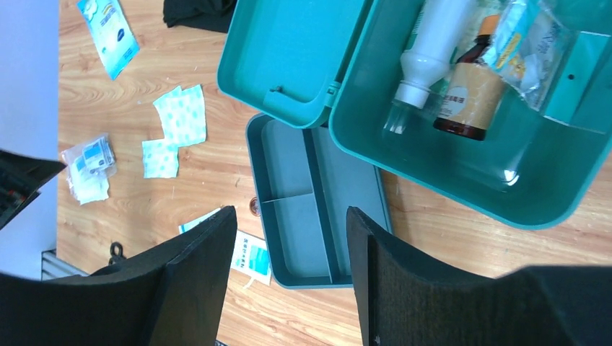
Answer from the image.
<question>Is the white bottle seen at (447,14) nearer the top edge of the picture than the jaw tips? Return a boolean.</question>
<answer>True.</answer>
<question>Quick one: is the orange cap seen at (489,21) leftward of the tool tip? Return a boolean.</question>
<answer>False</answer>
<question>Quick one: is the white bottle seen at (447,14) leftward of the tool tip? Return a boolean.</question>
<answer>False</answer>
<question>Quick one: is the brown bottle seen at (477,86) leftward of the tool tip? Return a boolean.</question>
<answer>False</answer>
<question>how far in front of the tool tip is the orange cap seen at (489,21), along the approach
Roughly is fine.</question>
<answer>18 centimeters.</answer>
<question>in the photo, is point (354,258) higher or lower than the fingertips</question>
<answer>Lower.</answer>
